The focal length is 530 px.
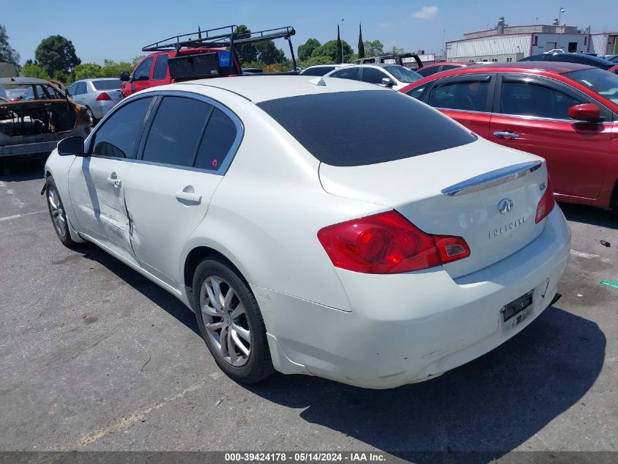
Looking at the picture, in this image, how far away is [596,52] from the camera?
5518 cm

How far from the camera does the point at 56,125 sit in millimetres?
10059

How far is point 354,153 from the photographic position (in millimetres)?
2738

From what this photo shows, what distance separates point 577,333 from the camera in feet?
10.9

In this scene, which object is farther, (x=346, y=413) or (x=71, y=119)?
(x=71, y=119)

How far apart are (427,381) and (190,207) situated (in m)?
1.65

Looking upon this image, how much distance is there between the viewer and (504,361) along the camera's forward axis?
307cm

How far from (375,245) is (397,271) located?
14cm

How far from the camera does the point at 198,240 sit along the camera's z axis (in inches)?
116

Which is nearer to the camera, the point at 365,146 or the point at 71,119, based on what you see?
the point at 365,146

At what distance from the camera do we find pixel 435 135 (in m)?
3.17

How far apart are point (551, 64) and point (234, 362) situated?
5026 mm

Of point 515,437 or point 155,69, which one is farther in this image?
point 155,69

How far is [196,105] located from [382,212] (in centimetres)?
164

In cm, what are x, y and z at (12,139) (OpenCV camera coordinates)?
(-512, -160, 920)

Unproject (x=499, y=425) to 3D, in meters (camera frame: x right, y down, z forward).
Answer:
(0.92, 0.93, 2.57)

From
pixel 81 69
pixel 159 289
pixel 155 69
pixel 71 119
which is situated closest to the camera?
pixel 159 289

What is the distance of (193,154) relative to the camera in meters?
3.22

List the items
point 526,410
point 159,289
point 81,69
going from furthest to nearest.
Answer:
point 81,69 > point 159,289 > point 526,410

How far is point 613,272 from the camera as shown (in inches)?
165

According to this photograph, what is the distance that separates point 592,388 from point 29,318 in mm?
3785

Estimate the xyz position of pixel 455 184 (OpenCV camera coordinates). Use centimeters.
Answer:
(67, -22, 243)

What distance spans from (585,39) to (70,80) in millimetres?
57609
